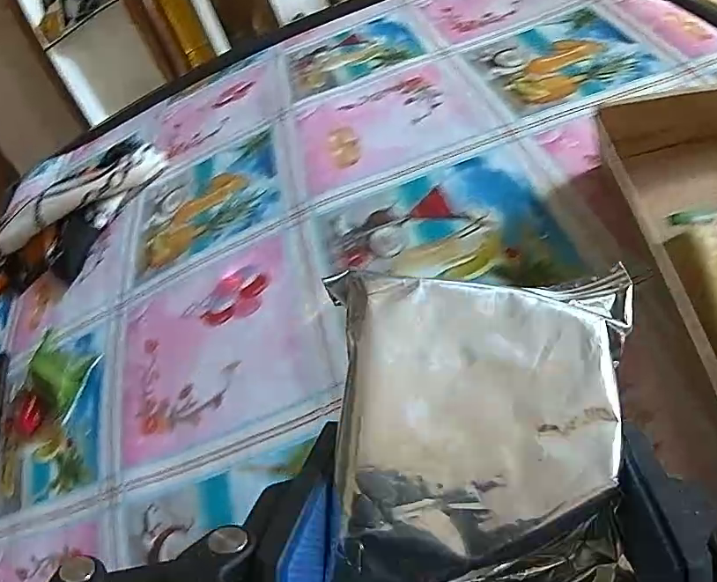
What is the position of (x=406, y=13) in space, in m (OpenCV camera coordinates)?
(0.038, -0.292, 0.519)

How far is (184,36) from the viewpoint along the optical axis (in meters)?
1.362

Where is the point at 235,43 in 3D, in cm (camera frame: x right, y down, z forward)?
(-28.1, -51.1, 104.4)

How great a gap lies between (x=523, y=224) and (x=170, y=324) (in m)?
0.226

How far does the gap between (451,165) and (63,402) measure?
0.298 meters

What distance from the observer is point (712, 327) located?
0.193m

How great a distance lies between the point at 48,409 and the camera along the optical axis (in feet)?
1.103

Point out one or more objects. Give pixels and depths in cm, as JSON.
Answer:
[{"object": "counter", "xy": [223, 190], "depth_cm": 41.2}]

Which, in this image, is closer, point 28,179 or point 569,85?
point 569,85

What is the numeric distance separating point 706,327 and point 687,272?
3.3 centimetres

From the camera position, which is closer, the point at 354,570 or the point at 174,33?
the point at 354,570

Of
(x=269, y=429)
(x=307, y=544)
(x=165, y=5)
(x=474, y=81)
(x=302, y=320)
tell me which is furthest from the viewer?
(x=165, y=5)

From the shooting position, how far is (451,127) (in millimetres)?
364

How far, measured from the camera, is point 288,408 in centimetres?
26.5

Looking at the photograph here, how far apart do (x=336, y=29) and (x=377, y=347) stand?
534 millimetres

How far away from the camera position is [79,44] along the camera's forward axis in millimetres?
1261

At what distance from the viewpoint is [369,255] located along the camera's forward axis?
0.309m

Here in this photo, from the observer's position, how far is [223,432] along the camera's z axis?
271mm
